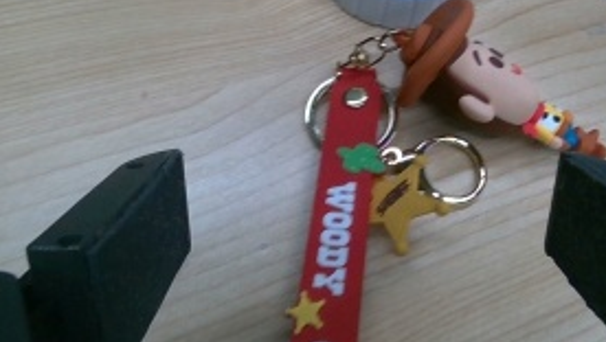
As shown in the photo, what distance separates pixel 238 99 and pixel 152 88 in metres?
0.029

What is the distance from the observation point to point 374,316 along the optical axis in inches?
5.32

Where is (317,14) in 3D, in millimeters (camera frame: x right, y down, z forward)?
(6, -59, 177)

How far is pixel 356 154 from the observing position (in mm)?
143

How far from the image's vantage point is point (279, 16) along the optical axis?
17.6cm

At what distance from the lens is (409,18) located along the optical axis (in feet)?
0.557

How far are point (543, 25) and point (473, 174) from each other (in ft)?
0.240

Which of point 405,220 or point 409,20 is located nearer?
point 405,220

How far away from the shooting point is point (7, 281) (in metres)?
0.064

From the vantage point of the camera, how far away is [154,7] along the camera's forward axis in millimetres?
175

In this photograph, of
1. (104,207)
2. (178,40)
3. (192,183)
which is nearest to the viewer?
(104,207)

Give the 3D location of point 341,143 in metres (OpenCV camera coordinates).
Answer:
(0.012, -0.009, 0.146)

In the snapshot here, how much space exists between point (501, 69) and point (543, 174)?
40 millimetres

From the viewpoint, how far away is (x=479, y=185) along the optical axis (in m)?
0.150

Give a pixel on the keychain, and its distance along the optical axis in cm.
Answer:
[337,240], 13.3 cm

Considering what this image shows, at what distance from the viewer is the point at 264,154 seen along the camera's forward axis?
154 millimetres

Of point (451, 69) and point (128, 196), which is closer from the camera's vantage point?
point (128, 196)

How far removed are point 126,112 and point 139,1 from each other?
0.047 meters
